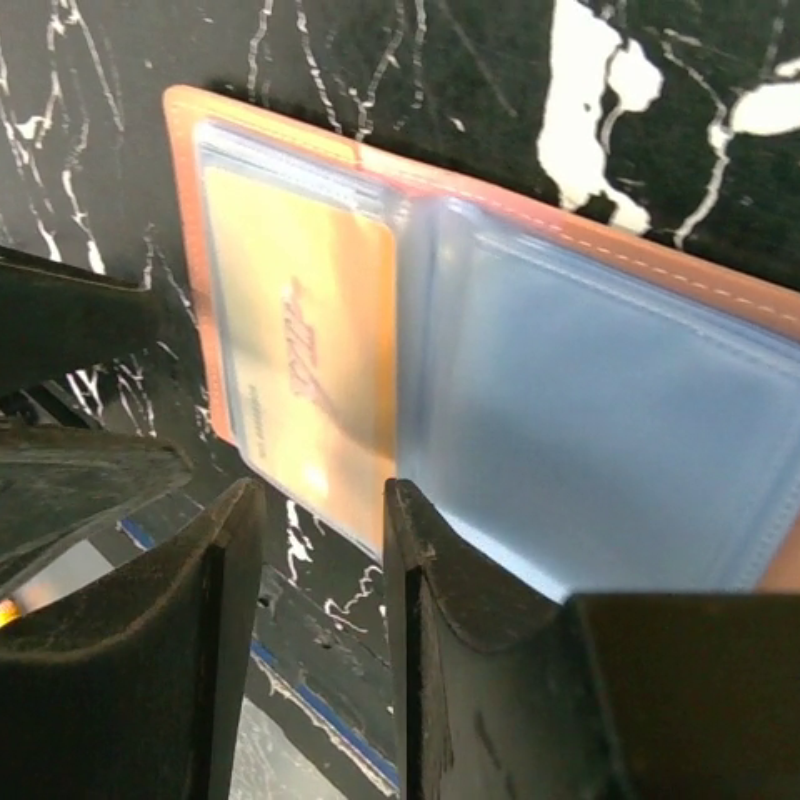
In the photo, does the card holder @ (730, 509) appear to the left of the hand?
No.

